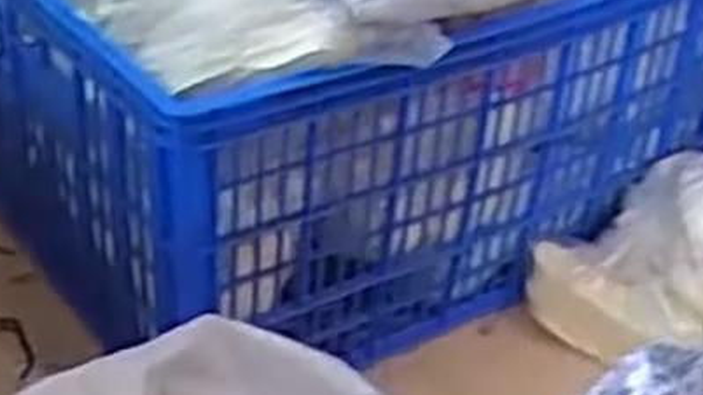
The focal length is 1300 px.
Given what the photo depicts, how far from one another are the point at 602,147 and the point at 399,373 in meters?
0.42

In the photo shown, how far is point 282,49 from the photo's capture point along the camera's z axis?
140.9 centimetres

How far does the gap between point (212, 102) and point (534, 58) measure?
466 mm

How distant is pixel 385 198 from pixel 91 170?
364 millimetres

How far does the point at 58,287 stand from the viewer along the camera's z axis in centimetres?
185.2

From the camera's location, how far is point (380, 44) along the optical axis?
145.7 cm

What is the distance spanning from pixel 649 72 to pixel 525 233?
27.7cm

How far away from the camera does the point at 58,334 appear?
1838mm

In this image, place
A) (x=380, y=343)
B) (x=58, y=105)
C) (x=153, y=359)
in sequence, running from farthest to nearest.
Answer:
(x=380, y=343)
(x=58, y=105)
(x=153, y=359)

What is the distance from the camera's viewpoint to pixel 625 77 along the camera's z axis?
1.76 metres

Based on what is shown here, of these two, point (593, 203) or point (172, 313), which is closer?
point (172, 313)

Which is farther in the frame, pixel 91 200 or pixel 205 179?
pixel 91 200

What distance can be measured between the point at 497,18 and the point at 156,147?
0.44 m

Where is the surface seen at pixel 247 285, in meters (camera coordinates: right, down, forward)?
(-0.123, 0.104, 1.537)

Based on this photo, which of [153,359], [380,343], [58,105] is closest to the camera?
[153,359]

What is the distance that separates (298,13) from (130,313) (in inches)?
19.07

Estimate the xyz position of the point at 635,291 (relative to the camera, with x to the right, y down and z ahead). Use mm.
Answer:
(392, 128, 1838)

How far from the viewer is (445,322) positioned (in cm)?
181.6

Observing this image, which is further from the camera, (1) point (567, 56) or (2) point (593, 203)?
(2) point (593, 203)

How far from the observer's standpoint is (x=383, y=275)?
1694 mm

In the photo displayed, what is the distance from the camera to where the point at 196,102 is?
4.497ft

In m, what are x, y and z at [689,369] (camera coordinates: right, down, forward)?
(0.109, 0.055, 0.432)

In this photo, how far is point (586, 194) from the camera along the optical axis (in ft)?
6.08
